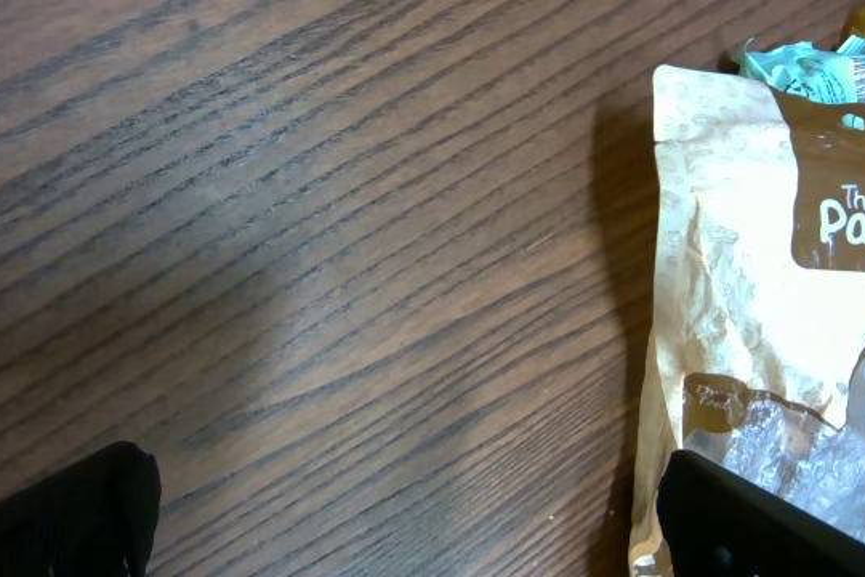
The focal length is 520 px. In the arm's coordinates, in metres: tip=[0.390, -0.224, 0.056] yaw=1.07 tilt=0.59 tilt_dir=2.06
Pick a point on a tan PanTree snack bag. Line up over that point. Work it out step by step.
Tan PanTree snack bag: pixel (782, 281)
Spot straight below the gripper: (323, 406)
Error right in the picture ≈ 0.134 m
Error up in the picture ≈ 0.039 m
Picture right, in the arm's axes = (cos(yaw), sin(yaw)) = (cos(1.07), sin(1.07)) = (0.480, 0.877)
Picture up, in the arm's axes = (-sin(yaw), cos(yaw)) = (-0.877, 0.480)
Move = error right × picture right + error up × picture up = 0.134 × (0.480, 0.877) + 0.039 × (-0.877, 0.480) = (0.030, 0.136) m
New position = tip + move = (0.390, -0.224) + (0.030, 0.136) = (0.420, -0.088) m
Distance to move = √(0.030² + 0.136²) = 0.139 m
Lined up before moving (within 0.02 m)? 0.139 ≥ 0.02, so no
